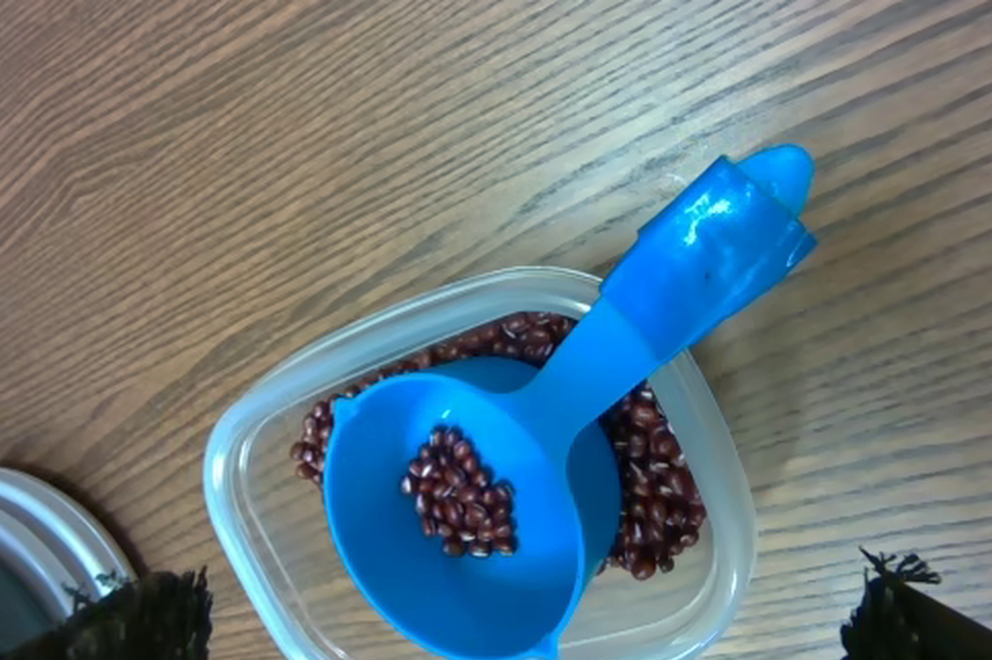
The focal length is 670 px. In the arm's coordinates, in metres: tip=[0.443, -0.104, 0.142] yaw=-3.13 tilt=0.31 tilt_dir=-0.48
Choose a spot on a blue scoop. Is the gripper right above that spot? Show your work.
Blue scoop: at (480, 607)
Spot straight below the gripper: (636, 389)
Error right in the image ≈ -0.045 m
Error up in the image ≈ -0.073 m
Image right, in the arm's axes = (cos(yaw), sin(yaw)) = (cos(-3.13), sin(-3.13)) = (-1.000, -0.012)
Image up, in the arm's axes = (-sin(yaw), cos(yaw)) = (0.012, -1.000)
Move = error right × image right + error up × image up = -0.045 × (-1.000, -0.012) + (-0.073) × (0.012, -1.000) = (0.044, 0.074) m
Target = tip + move = (0.443, -0.104) + (0.044, 0.074) = (0.487, -0.030) m
Distance to move = √(0.044² + 0.074²) = 0.086 m
Lined up (within 0.02 m)? 0.086 ≥ 0.02, so no
